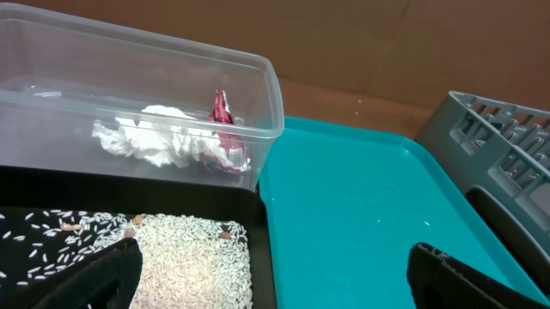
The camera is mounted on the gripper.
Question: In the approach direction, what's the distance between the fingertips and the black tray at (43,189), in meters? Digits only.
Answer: 0.127

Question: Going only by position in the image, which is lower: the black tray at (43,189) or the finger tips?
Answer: the finger tips

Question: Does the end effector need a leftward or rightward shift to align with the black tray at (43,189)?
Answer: left

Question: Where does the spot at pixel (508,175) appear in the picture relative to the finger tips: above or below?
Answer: above

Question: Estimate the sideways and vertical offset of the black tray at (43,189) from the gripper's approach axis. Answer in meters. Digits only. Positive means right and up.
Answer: (-0.197, -0.057)

